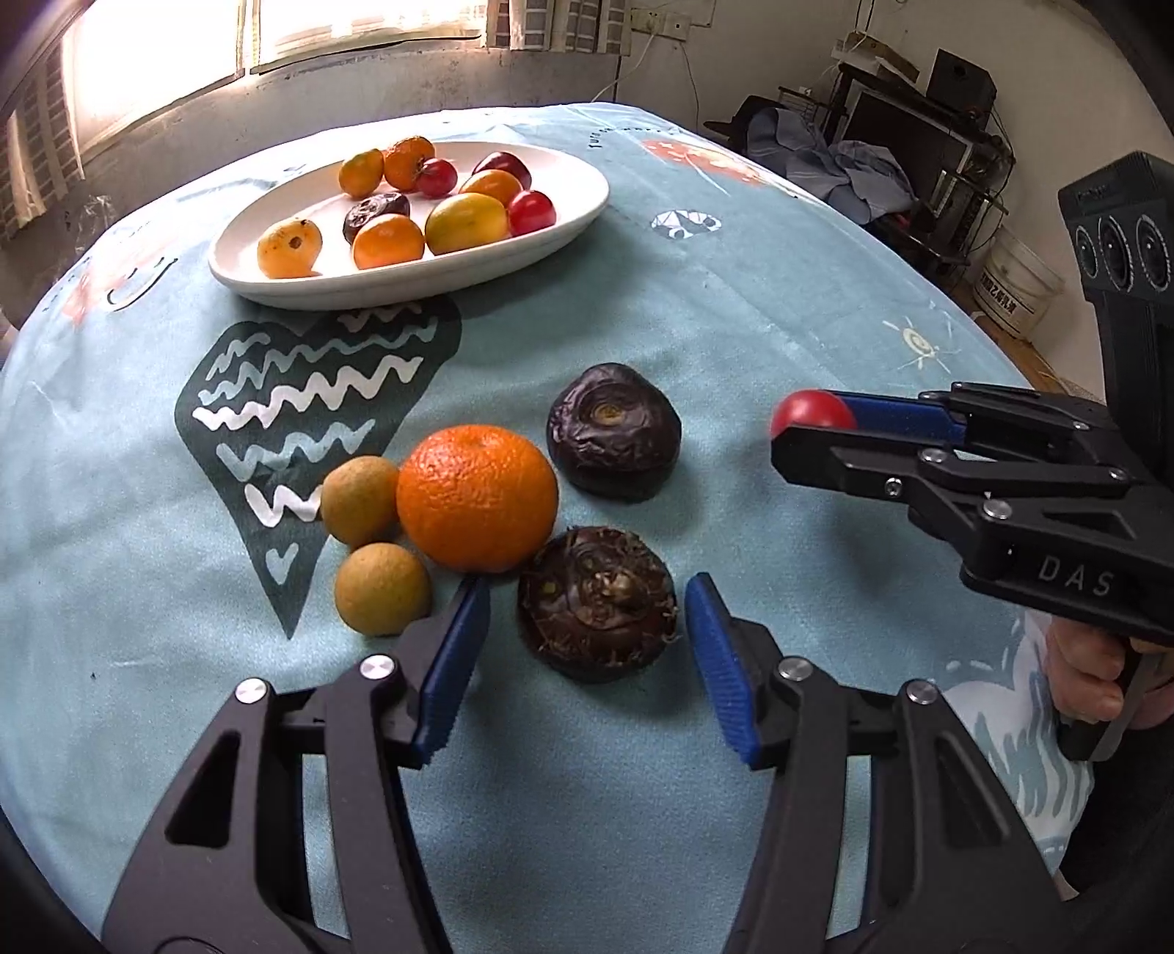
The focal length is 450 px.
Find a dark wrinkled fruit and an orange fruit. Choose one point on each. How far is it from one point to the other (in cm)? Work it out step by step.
Dark wrinkled fruit: pixel (596, 601), depth ≈ 10.7 cm
Orange fruit: pixel (475, 492), depth ≈ 10.8 cm
Offset across the image ≈ 4.0 cm
Depth offset = 10.8 − 10.7 = 0.1 cm
Total distance = √(offset across the image² + depth offset²) = √(4.0² + 0.1²) = 4.0 cm
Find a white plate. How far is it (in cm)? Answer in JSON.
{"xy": [577, 187], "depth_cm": 26.2}
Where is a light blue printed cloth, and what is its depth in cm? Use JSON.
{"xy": [682, 299], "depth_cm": 21.3}
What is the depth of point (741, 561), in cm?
13.9
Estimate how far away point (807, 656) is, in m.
0.120
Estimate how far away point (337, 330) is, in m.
0.179
